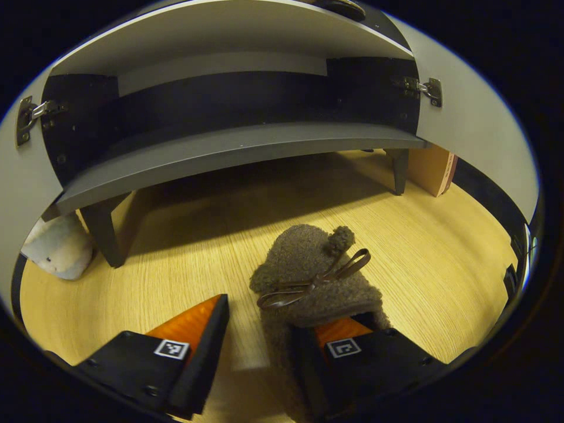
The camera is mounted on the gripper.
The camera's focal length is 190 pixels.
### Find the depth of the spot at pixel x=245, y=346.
11.6 cm, roughly.

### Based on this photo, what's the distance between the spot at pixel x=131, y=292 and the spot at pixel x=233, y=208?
Just about 17.7 cm.

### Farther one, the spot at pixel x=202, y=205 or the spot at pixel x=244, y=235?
I think the spot at pixel x=202, y=205.

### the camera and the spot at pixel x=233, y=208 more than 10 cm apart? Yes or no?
Yes

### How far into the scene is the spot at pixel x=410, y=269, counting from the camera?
Estimated at 17.6 cm.

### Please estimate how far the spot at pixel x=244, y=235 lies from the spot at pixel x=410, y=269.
Best guess: 20.5 cm.

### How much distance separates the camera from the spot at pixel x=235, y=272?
Around 17.0 cm.

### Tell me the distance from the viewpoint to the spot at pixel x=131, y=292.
Depth: 13.3 cm.

